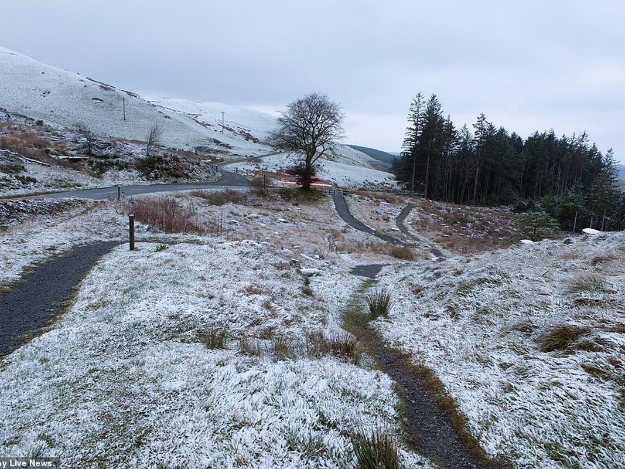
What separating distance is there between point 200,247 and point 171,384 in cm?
888

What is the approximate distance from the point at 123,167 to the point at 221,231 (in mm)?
21211

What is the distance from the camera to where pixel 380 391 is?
5.56 meters

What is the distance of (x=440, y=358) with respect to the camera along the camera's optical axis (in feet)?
22.8

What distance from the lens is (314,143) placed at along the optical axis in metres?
40.9

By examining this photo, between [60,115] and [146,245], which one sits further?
[60,115]

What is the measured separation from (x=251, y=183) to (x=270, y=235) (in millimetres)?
22279

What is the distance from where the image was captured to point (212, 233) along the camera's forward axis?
18.8 m

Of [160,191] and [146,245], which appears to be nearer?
[146,245]

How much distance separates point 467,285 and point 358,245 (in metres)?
14.9

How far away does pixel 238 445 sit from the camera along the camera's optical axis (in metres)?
3.92

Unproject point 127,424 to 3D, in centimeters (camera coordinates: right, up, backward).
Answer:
(-235, -242, -424)

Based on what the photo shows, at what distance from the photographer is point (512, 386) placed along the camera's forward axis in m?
5.19

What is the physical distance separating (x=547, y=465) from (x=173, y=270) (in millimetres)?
9598

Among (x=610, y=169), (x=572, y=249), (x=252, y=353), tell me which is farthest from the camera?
(x=610, y=169)

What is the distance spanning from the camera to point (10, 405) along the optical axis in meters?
4.47

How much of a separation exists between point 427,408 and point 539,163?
80.4m

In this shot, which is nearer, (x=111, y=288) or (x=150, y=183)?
(x=111, y=288)

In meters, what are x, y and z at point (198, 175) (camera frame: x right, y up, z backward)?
(-14.16, 7.35, -41.30)

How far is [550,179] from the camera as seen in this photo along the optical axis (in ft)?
235

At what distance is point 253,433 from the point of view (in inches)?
161

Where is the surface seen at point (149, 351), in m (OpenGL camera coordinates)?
(-2.95, -2.11, -5.99)

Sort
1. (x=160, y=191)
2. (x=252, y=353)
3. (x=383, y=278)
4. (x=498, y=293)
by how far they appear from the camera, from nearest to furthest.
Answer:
(x=252, y=353), (x=498, y=293), (x=383, y=278), (x=160, y=191)
